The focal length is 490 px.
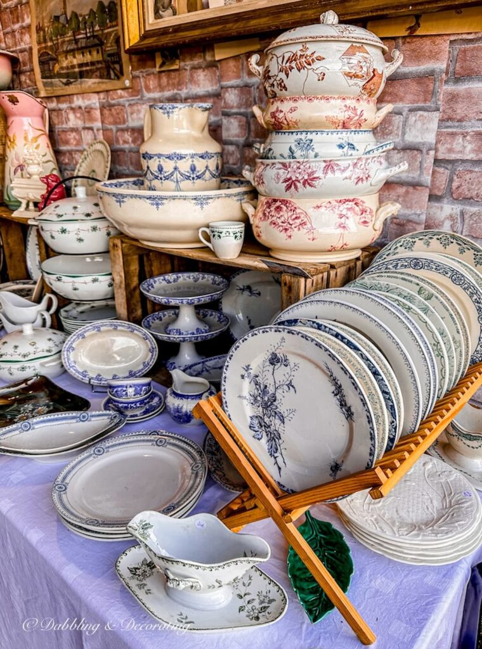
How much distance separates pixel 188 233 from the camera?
1004 mm

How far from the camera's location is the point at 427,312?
73 cm

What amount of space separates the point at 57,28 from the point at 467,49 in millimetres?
1454

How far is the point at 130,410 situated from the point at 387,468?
24.7 inches

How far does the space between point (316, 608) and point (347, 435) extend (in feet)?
0.73

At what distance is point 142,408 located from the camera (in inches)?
41.0

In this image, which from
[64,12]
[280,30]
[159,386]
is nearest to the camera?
[280,30]

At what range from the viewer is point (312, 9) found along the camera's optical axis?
0.92m

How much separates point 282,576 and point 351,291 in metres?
0.41

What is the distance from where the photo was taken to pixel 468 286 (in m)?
0.78

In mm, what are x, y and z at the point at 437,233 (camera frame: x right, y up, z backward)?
(358, 165, -882)

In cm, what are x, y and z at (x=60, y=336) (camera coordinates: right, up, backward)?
(-47, -3, -126)

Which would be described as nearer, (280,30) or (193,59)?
(280,30)

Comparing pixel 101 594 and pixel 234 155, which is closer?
pixel 101 594

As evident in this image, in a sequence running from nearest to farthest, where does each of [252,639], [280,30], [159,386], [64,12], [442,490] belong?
[252,639] → [442,490] → [280,30] → [159,386] → [64,12]

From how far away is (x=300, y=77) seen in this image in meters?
0.78

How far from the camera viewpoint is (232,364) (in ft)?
2.26

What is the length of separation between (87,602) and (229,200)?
73 centimetres

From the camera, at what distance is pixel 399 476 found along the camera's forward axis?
54 centimetres

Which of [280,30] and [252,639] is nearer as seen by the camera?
[252,639]

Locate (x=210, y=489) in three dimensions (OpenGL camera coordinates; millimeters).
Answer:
(-52, -284, -834)

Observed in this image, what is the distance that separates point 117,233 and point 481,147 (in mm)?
863

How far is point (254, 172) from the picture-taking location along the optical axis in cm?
89
